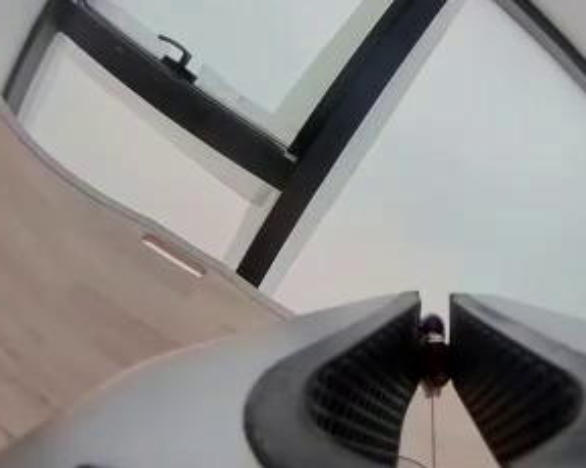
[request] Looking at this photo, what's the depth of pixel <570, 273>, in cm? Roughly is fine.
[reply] 96
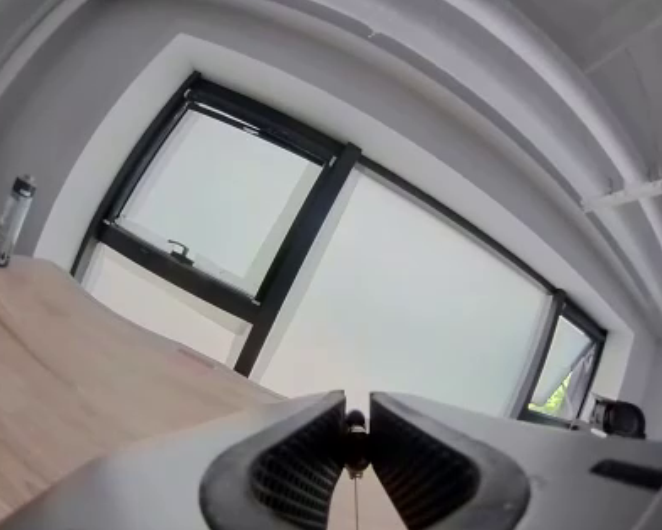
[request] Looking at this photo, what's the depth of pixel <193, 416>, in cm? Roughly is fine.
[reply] 44
